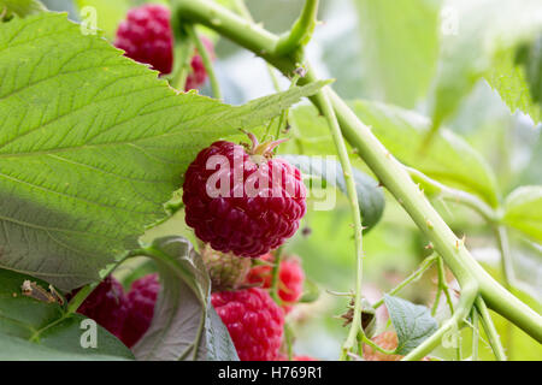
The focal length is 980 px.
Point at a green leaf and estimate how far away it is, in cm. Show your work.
Pixel: (432, 158)
Opposite edges: (352, 102), (498, 195)
Apparent span = √((498 - 352)² + (195 - 102)²) = 173 px
Real span ≈ 4.1 cm
Distance = focal length · real span / apparent span = 980 · 4.1 / 173 = 23.2 cm
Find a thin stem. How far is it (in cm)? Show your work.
Pixel: (355, 215)
Opposite edges: (324, 88), (346, 355)
Apparent span = √((346 - 324)² + (355 - 88)²) = 268 px
Real span ≈ 4.3 cm
Distance = focal length · real span / apparent span = 980 · 4.3 / 268 = 15.7 cm
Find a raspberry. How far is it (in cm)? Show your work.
Pixel: (242, 199)
Opposite edges: (184, 178), (300, 218)
Apparent span = √((300 - 184)² + (218 - 178)²) = 123 px
Real span ≈ 2.0 cm
Distance = focal length · real span / apparent span = 980 · 2.0 / 123 = 15.9 cm
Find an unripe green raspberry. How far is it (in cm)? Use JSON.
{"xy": [225, 268], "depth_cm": 18.2}
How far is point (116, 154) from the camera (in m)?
0.153
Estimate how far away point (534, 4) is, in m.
0.141
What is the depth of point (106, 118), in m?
0.150
